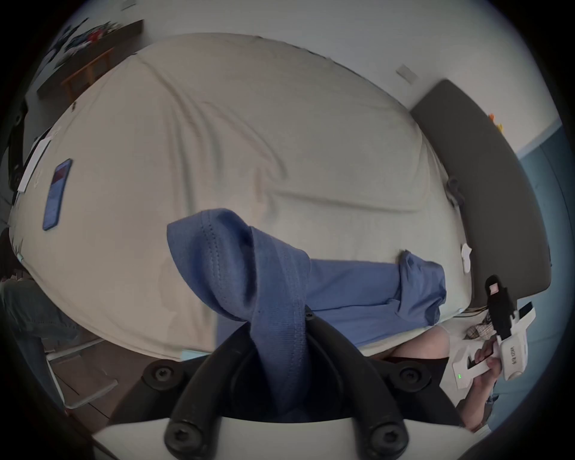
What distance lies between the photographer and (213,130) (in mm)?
269

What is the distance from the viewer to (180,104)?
10.44 inches

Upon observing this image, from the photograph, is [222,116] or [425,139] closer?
[222,116]

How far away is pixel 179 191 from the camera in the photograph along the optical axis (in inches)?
8.58

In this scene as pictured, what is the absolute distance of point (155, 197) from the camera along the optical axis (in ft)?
0.67

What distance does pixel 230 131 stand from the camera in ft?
0.92

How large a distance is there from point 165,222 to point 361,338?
0.36 meters

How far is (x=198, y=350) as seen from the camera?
0.17m

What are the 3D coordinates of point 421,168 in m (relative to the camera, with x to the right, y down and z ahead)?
(0.548, -0.257, 0.530)

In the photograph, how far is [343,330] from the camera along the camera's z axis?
22.8 cm

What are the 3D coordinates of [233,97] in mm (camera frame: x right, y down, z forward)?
(-131, -325, 318)

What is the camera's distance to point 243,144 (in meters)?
0.28

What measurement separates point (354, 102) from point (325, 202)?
557 mm

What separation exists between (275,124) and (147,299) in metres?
0.39

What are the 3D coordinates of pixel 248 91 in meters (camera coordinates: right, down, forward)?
(-0.102, -0.364, 0.341)

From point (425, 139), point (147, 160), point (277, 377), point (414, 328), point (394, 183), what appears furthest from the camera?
point (425, 139)

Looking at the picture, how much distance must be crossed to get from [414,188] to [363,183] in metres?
0.26

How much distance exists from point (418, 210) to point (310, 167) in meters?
0.37

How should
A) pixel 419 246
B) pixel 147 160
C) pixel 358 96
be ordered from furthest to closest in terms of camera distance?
pixel 358 96, pixel 419 246, pixel 147 160

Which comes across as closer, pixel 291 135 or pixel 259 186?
pixel 259 186

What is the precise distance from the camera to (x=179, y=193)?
0.22m

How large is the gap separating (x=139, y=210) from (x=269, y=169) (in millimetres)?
221

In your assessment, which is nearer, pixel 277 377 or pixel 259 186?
pixel 277 377
